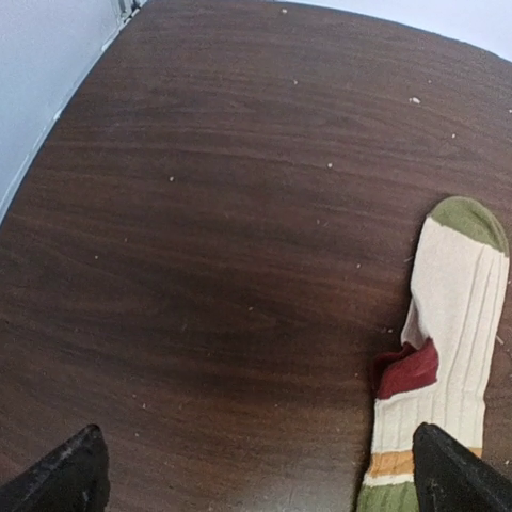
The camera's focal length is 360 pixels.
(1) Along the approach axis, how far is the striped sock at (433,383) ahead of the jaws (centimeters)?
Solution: 9.6
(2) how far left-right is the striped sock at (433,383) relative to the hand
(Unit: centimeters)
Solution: right: 11.4
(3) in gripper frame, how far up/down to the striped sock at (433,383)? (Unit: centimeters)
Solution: down: 7.1
